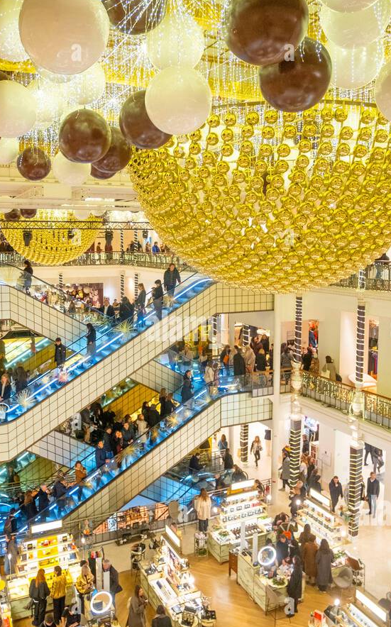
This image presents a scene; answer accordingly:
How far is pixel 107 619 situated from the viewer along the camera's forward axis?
29.9 ft

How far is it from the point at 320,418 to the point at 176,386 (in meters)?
4.71

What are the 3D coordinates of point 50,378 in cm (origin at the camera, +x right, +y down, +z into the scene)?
(-330, 148, 1358)

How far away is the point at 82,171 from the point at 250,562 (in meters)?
9.57

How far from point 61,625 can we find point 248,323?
450 inches

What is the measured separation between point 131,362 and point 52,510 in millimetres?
3830

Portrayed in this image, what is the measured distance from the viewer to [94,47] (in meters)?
1.43

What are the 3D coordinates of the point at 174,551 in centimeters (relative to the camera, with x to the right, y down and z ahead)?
(-40, 445, 1100)

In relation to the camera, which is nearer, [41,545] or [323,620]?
[323,620]

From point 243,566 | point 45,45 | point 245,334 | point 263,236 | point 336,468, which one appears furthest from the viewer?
point 245,334

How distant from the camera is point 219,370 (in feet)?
51.8

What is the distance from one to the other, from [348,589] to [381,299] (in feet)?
20.0

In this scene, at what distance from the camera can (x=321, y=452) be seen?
57.9ft

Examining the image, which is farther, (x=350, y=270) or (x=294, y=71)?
(x=350, y=270)

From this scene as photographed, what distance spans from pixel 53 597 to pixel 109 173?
911cm

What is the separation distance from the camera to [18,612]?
10302 millimetres

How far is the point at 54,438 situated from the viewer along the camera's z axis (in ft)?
50.2

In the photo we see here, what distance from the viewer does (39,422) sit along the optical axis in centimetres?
1313

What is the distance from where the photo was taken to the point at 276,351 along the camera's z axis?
15.9 m

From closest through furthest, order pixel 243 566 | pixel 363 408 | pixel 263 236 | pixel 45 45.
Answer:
pixel 45 45 → pixel 263 236 → pixel 243 566 → pixel 363 408

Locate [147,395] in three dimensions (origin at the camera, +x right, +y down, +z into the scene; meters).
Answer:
(-1.59, 2.71, 19.75)

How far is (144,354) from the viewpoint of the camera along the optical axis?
14.6 m

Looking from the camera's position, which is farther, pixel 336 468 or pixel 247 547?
pixel 336 468
